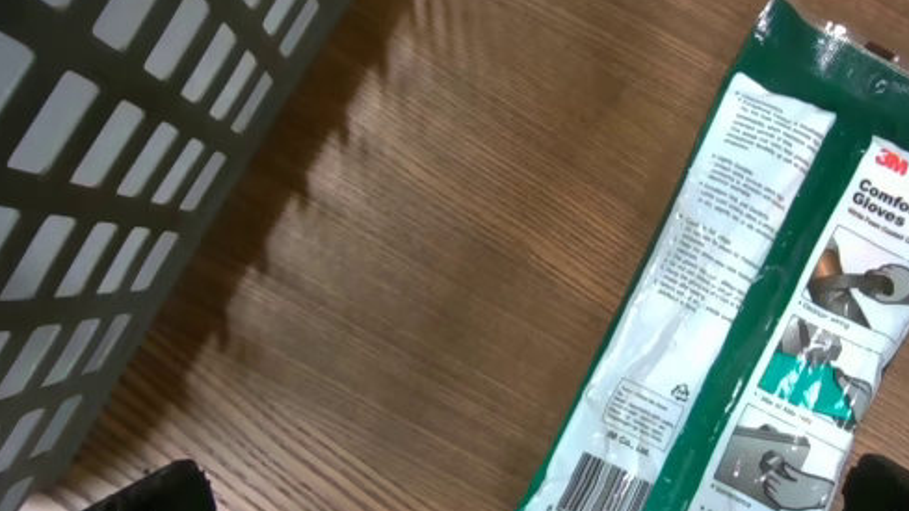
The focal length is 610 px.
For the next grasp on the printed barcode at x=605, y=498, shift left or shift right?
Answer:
Going by the photo, right.
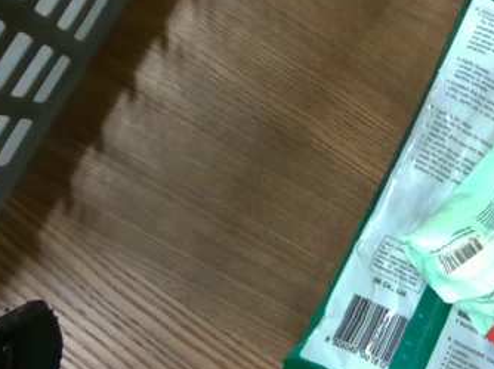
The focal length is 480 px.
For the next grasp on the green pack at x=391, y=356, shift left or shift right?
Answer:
Going by the photo, right.
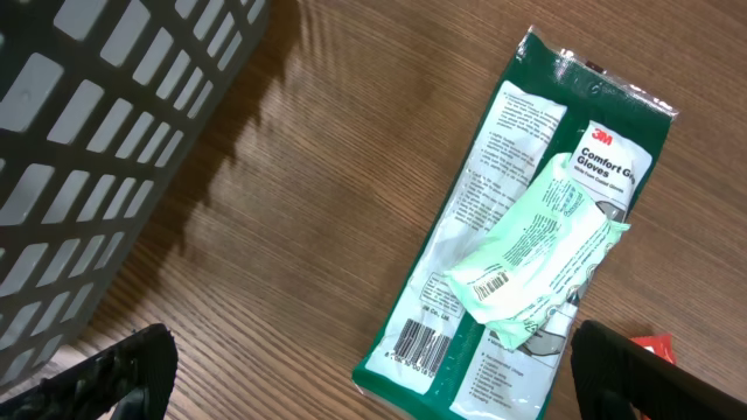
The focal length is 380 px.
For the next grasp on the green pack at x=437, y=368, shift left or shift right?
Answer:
Going by the photo, right.
